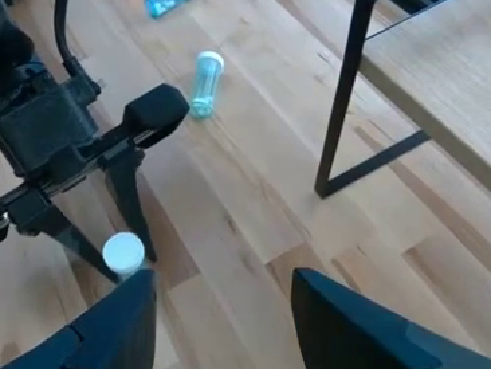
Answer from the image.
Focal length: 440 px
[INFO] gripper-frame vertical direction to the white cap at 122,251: down
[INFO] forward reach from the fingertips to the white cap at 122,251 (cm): 15.7
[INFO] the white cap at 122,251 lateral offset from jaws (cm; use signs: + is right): -5.4
